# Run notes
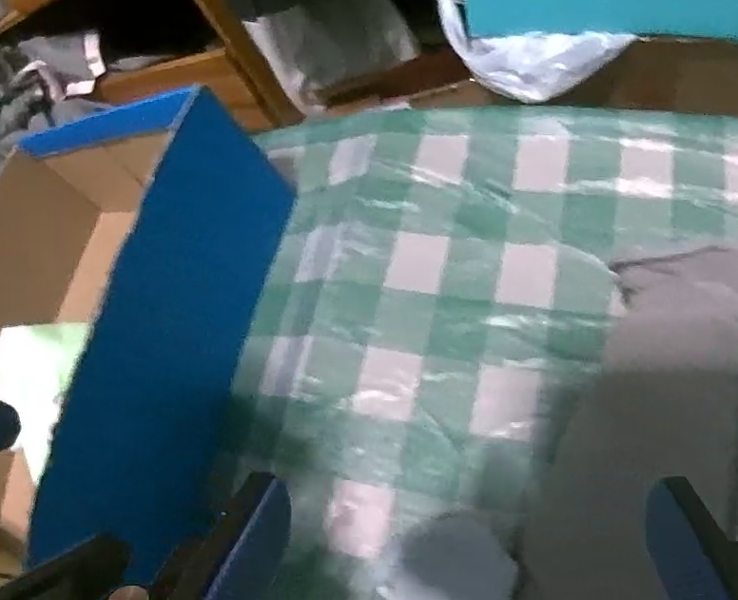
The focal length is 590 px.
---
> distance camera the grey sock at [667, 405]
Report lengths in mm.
208 millimetres.
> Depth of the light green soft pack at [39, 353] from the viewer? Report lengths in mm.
365 millimetres.
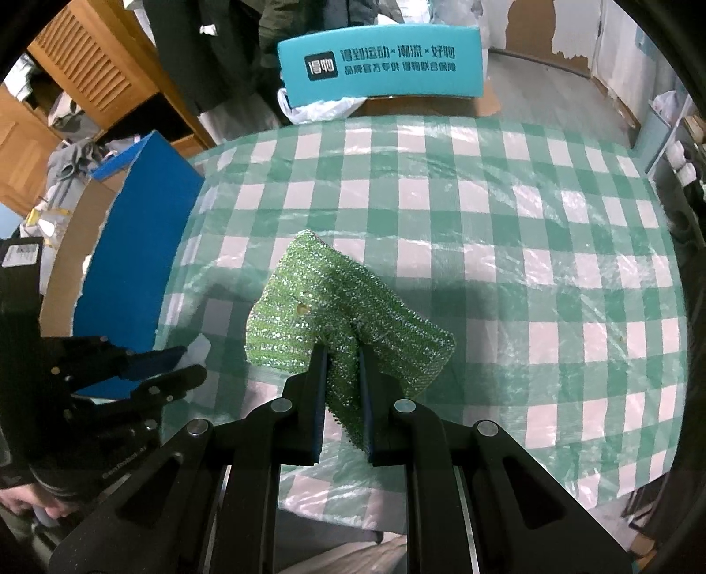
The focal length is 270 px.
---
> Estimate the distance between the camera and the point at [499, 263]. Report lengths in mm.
212 millimetres.
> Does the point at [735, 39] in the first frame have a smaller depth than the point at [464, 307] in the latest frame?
No.
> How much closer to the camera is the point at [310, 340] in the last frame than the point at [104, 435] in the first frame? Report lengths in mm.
125 millimetres.
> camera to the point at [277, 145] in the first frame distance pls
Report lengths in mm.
412 millimetres.
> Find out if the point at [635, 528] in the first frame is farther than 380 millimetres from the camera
No.
